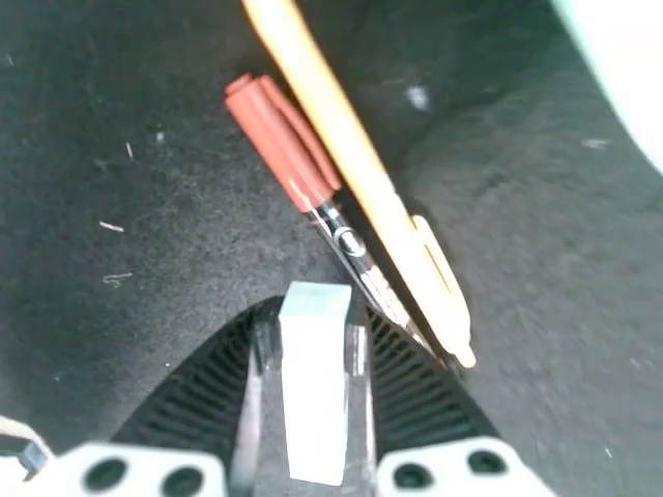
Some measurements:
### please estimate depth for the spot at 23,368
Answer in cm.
About 18 cm.

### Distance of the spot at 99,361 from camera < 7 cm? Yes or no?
No.

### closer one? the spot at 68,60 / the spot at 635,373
The spot at 68,60.

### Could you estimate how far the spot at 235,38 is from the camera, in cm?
About 13 cm.

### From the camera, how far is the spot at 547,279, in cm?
About 17 cm.

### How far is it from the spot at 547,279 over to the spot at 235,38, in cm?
About 13 cm.

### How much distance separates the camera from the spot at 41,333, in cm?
About 17 cm.

